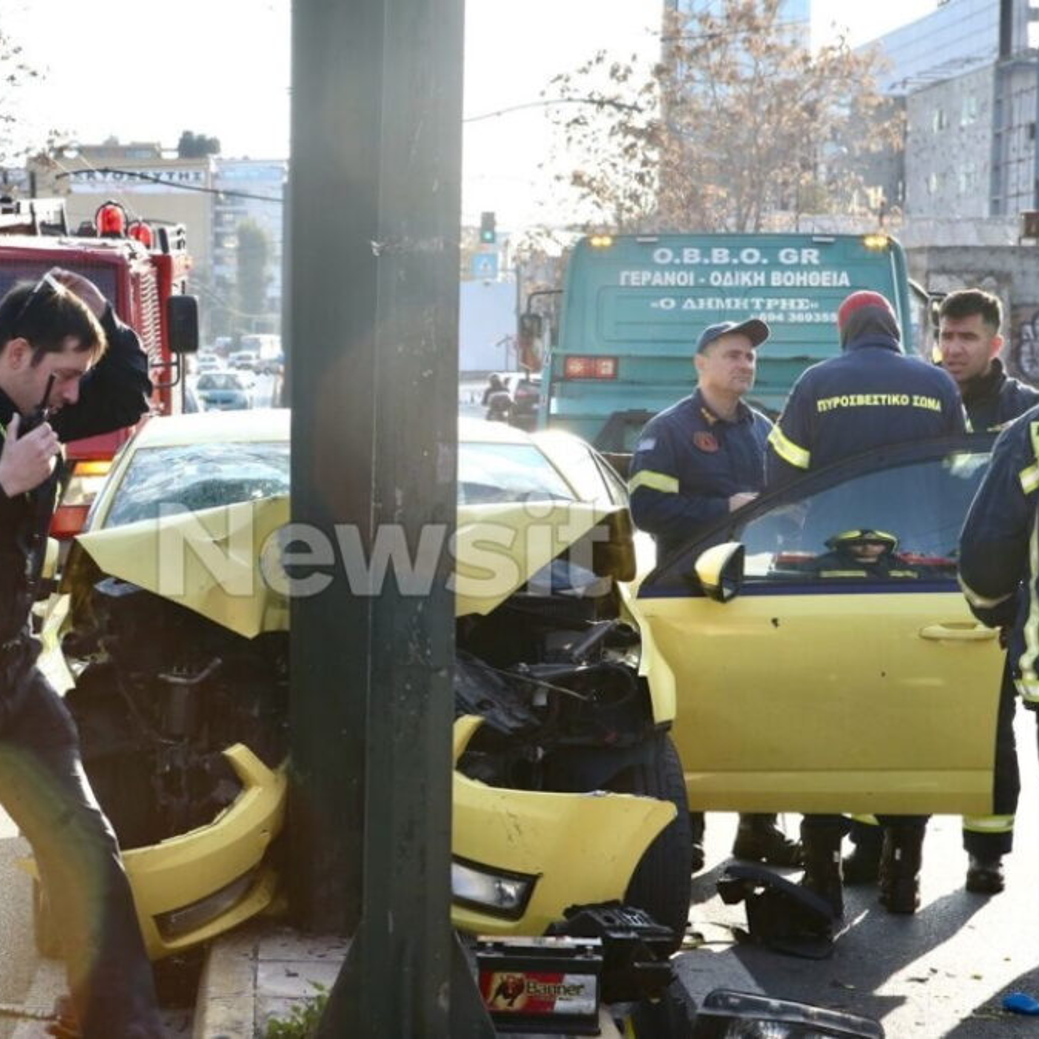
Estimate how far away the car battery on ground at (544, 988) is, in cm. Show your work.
Edges: (476, 983), (600, 983)
Physical span ~ 26.9 cm
Apparent span = 600 - 476 = 124 px
Focal length ~ 2210 px
Distance from the camera = focal length * physical span / apparent span = 2210 * 26.9 / 124 = 479.4 cm
